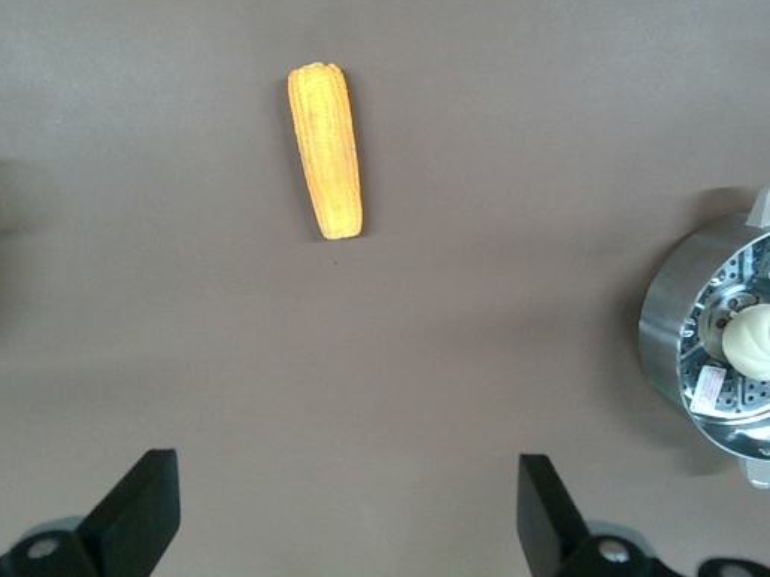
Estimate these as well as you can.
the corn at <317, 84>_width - 5 centimetres
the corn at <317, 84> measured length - 15 centimetres
